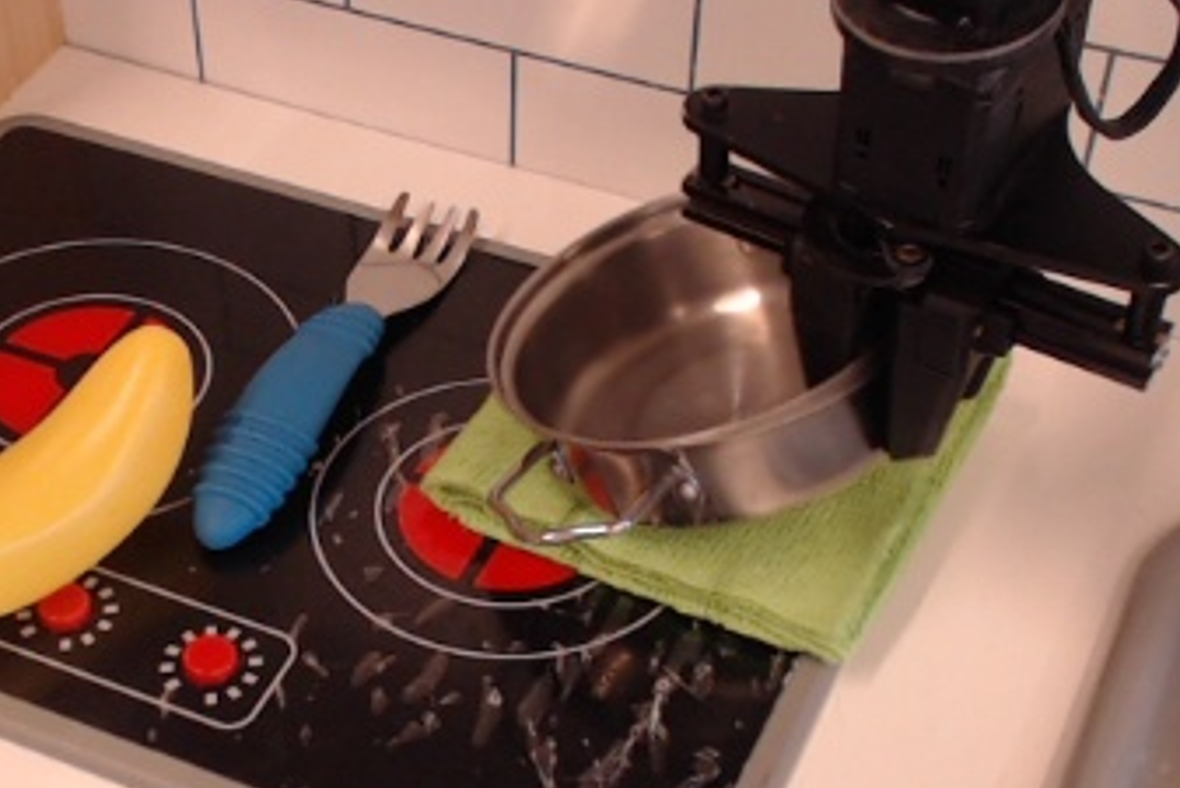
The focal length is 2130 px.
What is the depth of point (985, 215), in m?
0.40
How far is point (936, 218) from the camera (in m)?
0.39
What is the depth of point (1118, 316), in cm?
40.2
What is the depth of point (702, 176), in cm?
43.5
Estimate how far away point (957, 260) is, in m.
0.41
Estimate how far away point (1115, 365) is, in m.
0.40
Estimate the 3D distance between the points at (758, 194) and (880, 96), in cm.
5.3
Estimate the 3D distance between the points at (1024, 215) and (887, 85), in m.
0.04
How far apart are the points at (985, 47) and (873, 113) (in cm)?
3.1
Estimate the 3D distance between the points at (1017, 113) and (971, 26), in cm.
3.5
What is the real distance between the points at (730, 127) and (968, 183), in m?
0.05
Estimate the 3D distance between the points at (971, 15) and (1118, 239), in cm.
5.9
